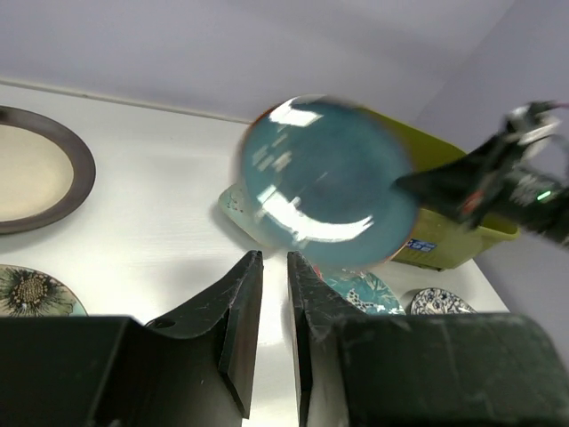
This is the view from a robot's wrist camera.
end effector lateral offset to the mint round plate seen at <30, 294> - left by 27 centimetres
